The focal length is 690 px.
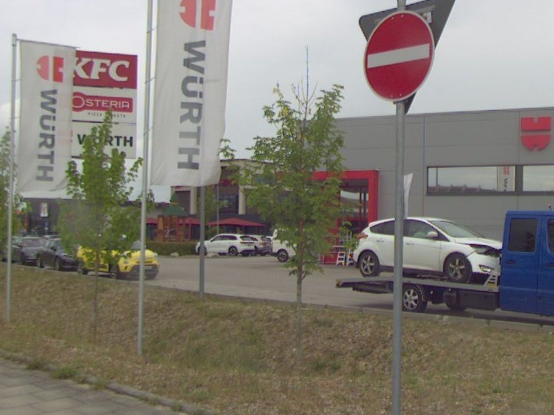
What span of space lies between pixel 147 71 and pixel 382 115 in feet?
61.3

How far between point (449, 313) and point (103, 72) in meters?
63.3

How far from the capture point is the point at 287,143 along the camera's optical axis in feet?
37.3

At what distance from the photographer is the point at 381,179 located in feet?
99.7

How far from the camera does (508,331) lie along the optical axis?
12417 millimetres

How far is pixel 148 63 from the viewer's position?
1326cm

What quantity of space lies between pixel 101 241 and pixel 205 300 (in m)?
4.02

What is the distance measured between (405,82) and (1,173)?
62.2 ft

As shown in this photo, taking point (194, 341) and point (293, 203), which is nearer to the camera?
point (293, 203)

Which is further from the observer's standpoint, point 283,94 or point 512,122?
point 512,122

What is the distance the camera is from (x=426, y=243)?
15.4m

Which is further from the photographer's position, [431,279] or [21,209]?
[21,209]

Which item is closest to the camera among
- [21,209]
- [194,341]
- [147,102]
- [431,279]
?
[147,102]

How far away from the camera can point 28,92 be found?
1886cm

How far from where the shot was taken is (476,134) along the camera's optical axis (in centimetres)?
2846

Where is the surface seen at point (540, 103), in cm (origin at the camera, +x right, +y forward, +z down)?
(1060, 2727, -402)

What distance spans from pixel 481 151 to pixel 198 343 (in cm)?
1701

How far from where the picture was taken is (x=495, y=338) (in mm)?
11372

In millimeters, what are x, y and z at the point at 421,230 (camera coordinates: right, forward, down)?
(3333, 15704, 509)

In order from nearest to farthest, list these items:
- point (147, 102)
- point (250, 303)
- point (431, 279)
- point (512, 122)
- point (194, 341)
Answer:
point (147, 102), point (431, 279), point (194, 341), point (250, 303), point (512, 122)

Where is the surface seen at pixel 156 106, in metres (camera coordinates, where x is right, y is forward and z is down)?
(-2.28, 13.38, -1.86)

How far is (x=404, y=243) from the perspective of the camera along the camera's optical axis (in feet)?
52.0

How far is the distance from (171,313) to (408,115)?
1568 cm
